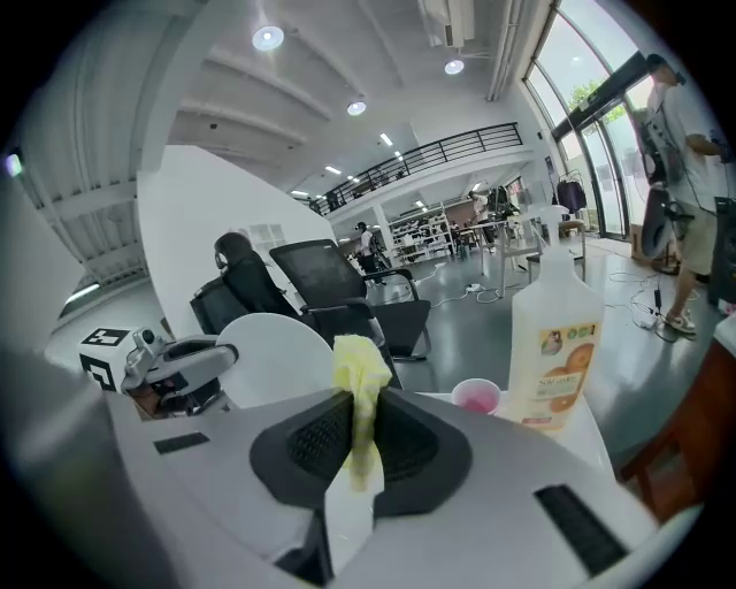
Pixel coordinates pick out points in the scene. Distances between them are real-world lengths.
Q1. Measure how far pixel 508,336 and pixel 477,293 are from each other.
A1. 0.91 meters

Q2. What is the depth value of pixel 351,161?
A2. 4.95 meters

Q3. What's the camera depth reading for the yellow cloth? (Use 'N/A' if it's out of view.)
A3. 0.09 meters

